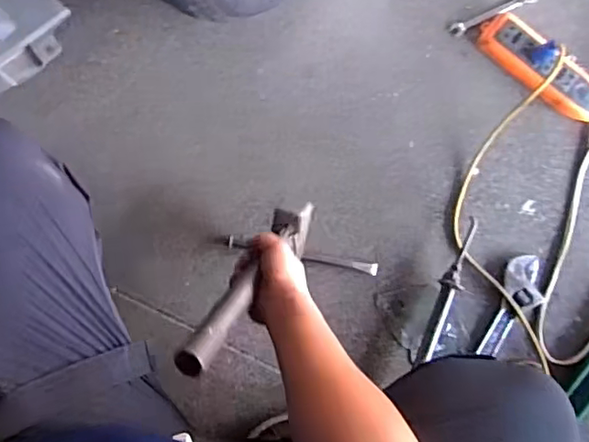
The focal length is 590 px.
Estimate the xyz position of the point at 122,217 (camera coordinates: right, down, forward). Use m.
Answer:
(-0.269, -0.005, 0.916)

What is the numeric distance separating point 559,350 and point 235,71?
26.29 inches

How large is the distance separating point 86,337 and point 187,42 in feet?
1.791

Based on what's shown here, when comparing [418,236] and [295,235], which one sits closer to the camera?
[295,235]

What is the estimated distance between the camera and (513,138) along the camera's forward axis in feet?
3.106

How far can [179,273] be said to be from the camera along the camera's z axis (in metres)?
0.911

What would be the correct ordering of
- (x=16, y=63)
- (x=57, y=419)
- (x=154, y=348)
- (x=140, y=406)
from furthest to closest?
(x=154, y=348) → (x=16, y=63) → (x=140, y=406) → (x=57, y=419)

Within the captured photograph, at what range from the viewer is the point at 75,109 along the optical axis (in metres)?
0.908

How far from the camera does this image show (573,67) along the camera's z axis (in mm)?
911

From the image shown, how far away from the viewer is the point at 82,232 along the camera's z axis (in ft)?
1.884

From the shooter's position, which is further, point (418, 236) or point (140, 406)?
point (418, 236)

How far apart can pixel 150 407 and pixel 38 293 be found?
0.493ft

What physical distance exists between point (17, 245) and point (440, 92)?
677 millimetres

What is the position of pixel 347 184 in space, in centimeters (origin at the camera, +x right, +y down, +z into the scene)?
(8.4, -5.8, 93.3)

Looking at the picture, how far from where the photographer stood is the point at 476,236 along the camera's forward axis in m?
0.929

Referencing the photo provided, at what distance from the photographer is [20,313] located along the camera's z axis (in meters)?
0.509

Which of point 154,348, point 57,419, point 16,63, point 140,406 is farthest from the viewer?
point 154,348

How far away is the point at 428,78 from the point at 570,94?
218 millimetres

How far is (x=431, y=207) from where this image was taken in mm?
925

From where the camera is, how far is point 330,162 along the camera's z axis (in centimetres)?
93.4

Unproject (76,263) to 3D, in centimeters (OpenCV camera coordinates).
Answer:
(-20.7, 4.1, 55.8)

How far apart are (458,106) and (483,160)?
9.5 cm
